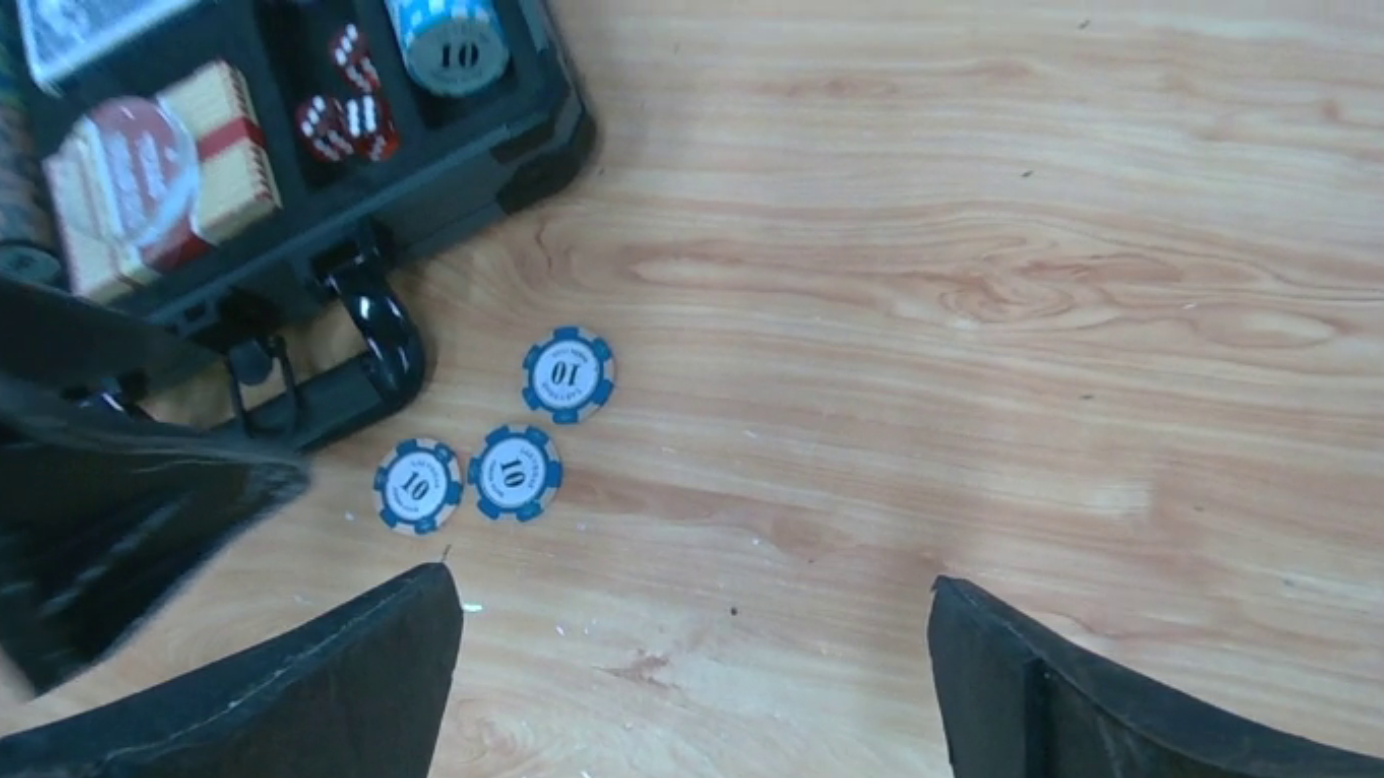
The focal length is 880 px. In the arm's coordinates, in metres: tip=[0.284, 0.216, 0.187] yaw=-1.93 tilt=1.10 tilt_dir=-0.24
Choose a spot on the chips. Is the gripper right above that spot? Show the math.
Chips: at (517, 470)
Spot straight below the gripper: (823, 630)
Error right in the picture ≈ -0.118 m
Error up in the picture ≈ 0.064 m
Picture right, in the arm's axes = (cos(yaw), sin(yaw)) = (cos(-1.93), sin(-1.93)) = (-0.352, -0.936)
Picture up, in the arm's axes = (-sin(yaw), cos(yaw)) = (0.936, -0.352)
Move = error right × picture right + error up × picture up = -0.118 × (-0.352, -0.936) + 0.064 × (0.936, -0.352) = (0.101, 0.088) m
Target = tip + move = (0.284, 0.216) + (0.101, 0.088) = (0.385, 0.304) m
Length of the move = √(0.101² + 0.088²) = 0.134 m
Lined up (within 0.02 m)? 0.134 ≥ 0.02, so no
